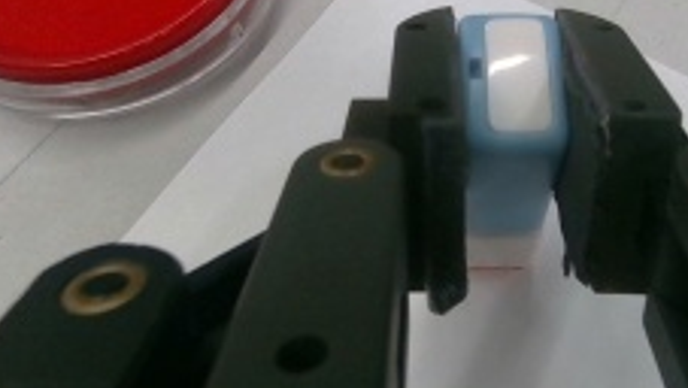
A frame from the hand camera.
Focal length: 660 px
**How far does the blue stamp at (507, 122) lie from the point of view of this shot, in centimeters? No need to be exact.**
Its depth is about 9 centimetres.

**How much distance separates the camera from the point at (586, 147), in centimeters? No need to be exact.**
Roughly 8 centimetres from the viewpoint.

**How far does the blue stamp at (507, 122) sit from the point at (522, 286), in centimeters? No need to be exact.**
My estimate is 4 centimetres.

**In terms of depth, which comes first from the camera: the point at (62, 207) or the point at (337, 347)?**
The point at (337, 347) is closer to the camera.

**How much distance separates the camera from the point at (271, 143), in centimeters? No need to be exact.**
Close to 14 centimetres.

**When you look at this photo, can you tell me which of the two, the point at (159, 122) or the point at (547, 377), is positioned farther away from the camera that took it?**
The point at (159, 122), I'd say.

